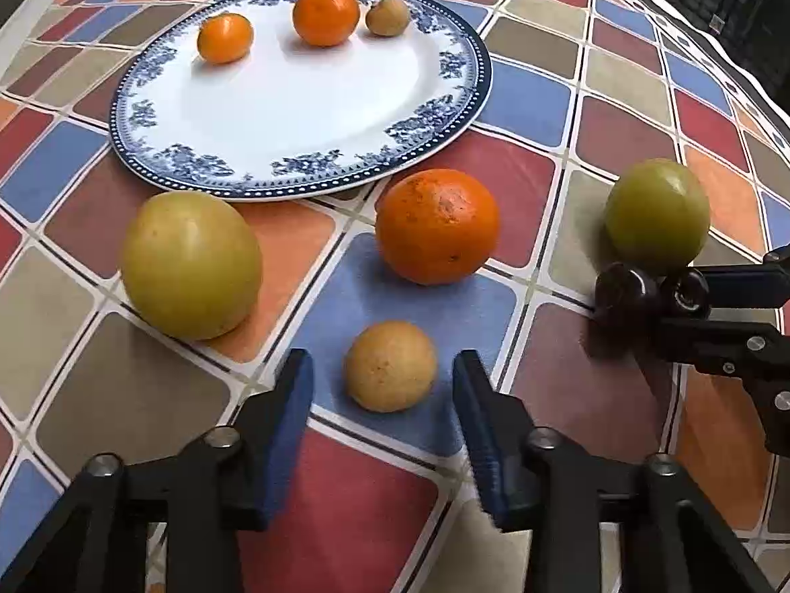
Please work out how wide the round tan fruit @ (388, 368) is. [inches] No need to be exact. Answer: 1
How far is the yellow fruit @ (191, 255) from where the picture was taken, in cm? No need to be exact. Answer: 11
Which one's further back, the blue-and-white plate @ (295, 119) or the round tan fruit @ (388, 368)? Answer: blue-and-white plate
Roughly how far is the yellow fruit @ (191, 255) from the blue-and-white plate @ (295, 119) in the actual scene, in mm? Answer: 106
